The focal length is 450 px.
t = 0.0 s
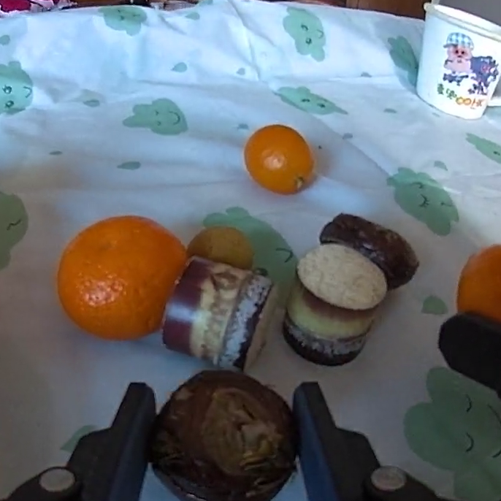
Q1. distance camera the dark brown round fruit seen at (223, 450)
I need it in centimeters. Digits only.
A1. 9.7

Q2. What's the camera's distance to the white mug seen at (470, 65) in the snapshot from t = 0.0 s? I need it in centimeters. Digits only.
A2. 32.5

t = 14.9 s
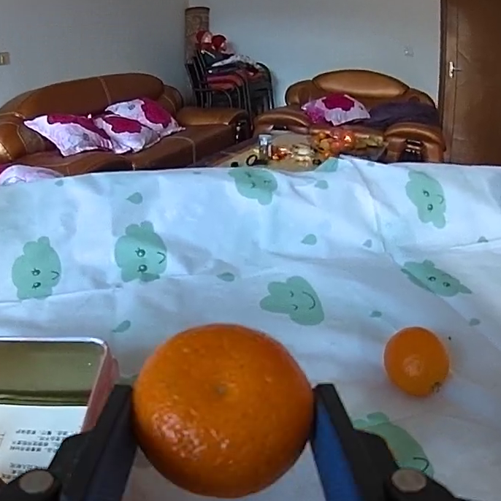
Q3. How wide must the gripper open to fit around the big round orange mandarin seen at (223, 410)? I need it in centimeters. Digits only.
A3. 4.3

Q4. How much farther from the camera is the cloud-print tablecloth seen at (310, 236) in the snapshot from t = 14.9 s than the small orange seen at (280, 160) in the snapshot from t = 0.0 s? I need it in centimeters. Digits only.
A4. 17.1

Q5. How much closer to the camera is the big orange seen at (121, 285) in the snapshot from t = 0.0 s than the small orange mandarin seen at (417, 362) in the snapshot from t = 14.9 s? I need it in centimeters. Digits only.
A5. 7.9

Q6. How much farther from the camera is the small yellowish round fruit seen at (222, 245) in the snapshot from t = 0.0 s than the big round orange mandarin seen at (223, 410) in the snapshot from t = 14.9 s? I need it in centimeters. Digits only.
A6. 7.4

